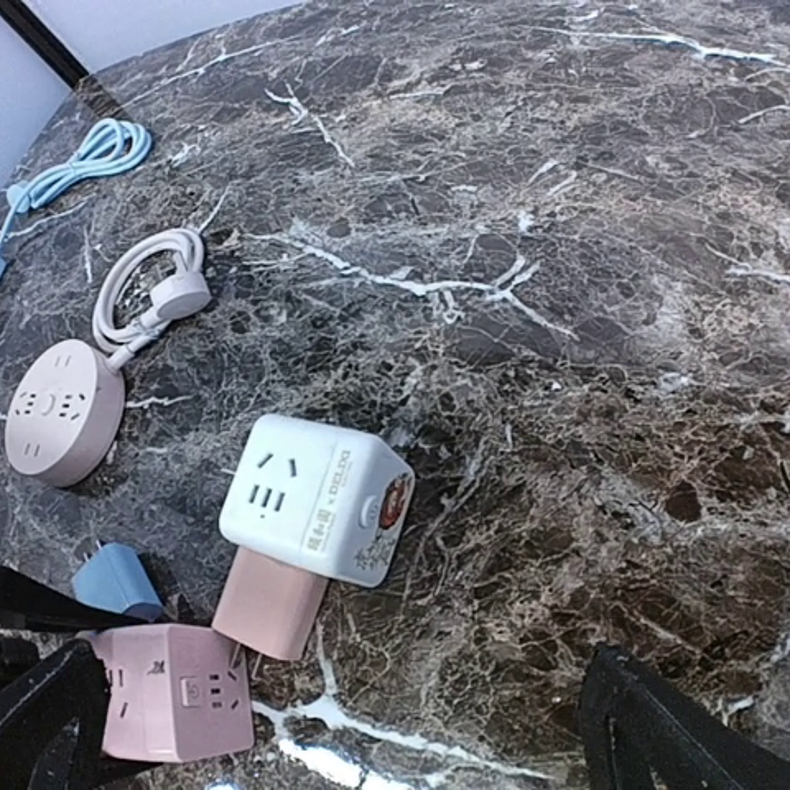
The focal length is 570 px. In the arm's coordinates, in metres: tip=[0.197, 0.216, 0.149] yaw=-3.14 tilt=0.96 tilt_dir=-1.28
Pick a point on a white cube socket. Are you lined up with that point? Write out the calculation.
White cube socket: pixel (320, 492)
Where the gripper would land if lowered straight down: (479, 663)
Error right in the image ≈ -0.045 m
Error up in the image ≈ 0.065 m
Image right, in the arm's axes = (cos(yaw), sin(yaw)) = (cos(-3.14), sin(-3.14)) = (-1.000, -0.002)
Image up, in the arm's axes = (-sin(yaw), cos(yaw)) = (0.002, -1.000)
Move = error right · image right + error up · image up = -0.045 · (-1.000, -0.002) + 0.065 · (0.002, -1.000) = (0.045, -0.065) m
New position = tip + move = (0.197, 0.216) + (0.045, -0.065) = (0.242, 0.151) m
Distance to move = √(0.045² + (-0.065)²) = 0.079 m
Lined up (within 0.02 m)? 0.079 ≥ 0.02, so no
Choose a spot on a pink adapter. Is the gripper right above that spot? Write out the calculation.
Pink adapter: pixel (178, 678)
Where the gripper would land if lowered straight down: (479, 663)
Error right in the image ≈ -0.111 m
Error up in the image ≈ -0.007 m
Image right, in the arm's axes = (cos(yaw), sin(yaw)) = (cos(-3.14), sin(-3.14)) = (-1.000, -0.002)
Image up, in the arm's axes = (-sin(yaw), cos(yaw)) = (0.002, -1.000)
Move = error right · image right + error up · image up = -0.111 · (-1.000, -0.002) + (-0.007) · (0.002, -1.000) = (0.111, 0.007) m
New position = tip + move = (0.197, 0.216) + (0.111, 0.007) = (0.308, 0.223) m
Distance to move = √(0.111² + 0.007²) = 0.111 m
Lined up (within 0.02 m)? 0.111 ≥ 0.02, so no
